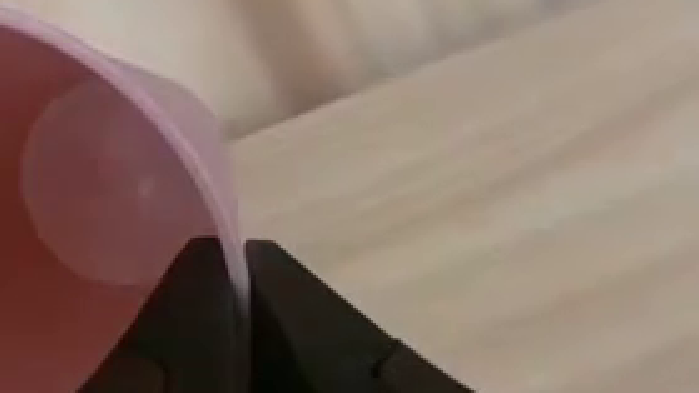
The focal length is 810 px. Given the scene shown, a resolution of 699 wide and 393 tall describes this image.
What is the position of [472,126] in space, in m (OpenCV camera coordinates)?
(0.052, -0.032, 0.381)

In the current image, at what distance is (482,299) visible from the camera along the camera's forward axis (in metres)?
0.382

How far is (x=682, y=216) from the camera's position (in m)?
0.395

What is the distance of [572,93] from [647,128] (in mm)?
36

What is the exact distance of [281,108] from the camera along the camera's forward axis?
16.21 inches

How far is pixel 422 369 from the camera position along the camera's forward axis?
0.246ft

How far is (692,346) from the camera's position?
39.5cm

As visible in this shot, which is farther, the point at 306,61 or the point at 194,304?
the point at 306,61

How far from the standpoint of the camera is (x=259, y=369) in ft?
0.288

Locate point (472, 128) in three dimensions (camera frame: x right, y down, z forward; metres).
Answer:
(0.052, -0.031, 0.381)

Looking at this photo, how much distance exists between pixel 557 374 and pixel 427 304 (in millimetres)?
63

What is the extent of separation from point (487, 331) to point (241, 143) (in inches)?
5.29

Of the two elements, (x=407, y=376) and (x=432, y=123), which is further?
(x=432, y=123)

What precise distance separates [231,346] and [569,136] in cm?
33.1

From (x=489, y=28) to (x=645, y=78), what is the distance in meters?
0.075

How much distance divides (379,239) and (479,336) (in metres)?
0.060

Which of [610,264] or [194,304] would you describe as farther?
[610,264]

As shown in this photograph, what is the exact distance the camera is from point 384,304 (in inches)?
14.81

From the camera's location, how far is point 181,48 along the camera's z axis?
405 millimetres

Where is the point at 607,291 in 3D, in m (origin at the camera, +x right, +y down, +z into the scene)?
(0.108, 0.040, 0.390)

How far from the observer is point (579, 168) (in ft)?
1.274
